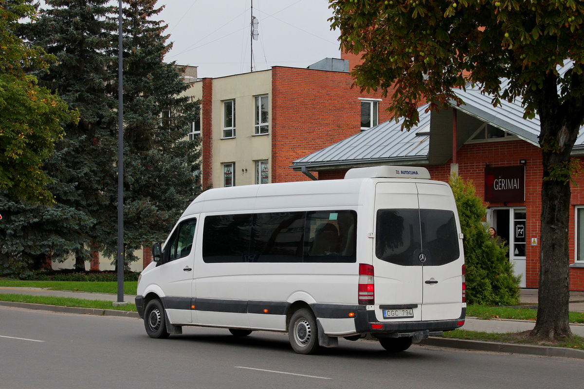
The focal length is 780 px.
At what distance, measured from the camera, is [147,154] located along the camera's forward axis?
36.2 meters

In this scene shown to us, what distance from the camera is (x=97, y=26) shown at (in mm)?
35688

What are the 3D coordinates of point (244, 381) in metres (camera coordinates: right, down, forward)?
(-0.53, 2.09, 8.66)

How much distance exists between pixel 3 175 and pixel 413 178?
1737cm

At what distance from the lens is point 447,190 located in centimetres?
1134

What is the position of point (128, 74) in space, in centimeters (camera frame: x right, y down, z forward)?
(-769, -567, 3659)

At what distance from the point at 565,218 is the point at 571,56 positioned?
2.69m

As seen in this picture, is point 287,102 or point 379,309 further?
point 287,102

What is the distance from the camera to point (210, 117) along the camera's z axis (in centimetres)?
4141

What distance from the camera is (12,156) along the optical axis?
81.4 feet

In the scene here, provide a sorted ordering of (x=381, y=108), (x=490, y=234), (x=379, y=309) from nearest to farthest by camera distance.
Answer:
(x=379, y=309) → (x=490, y=234) → (x=381, y=108)

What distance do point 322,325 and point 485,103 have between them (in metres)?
13.3

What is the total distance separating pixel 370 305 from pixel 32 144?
18.6 m

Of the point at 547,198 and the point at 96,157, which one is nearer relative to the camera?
the point at 547,198

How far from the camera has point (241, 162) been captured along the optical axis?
1577 inches

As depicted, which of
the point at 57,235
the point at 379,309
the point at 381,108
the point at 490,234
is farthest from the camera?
the point at 381,108

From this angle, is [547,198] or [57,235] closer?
[547,198]

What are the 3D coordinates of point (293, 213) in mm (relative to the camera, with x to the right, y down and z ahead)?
(18, 284, 11500)

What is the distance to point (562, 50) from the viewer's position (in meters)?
10.5

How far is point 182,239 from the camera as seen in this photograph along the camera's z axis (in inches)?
526

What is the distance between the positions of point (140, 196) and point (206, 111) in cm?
748

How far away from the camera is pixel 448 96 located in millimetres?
12516

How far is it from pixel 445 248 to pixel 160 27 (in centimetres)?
2852
